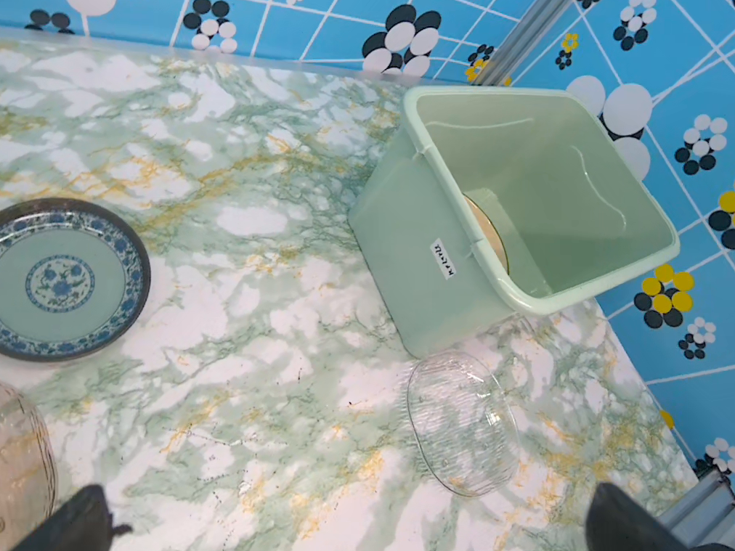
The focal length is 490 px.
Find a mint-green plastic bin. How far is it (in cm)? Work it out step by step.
Position in the image: (516, 149)
Opposite edges: (363, 253), (612, 144)
Size in the image = √((612 − 363)² + (253 − 144)²) = 272 px
True size ≈ 37.7 cm
Distance from the camera = focal length × true size / size in the image = 490 × 37.7 / 272 = 67.9 cm
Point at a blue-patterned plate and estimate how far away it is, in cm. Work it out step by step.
Position in the image: (51, 271)
Opposite edges: (50, 198), (50, 360)
Size in the image = 360 − 198 = 162 px
True size ≈ 14.6 cm
Distance from the camera = focal length × true size / size in the image = 490 × 14.6 / 162 = 44.2 cm
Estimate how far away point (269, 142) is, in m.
0.652
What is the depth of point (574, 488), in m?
0.590
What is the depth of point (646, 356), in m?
0.800
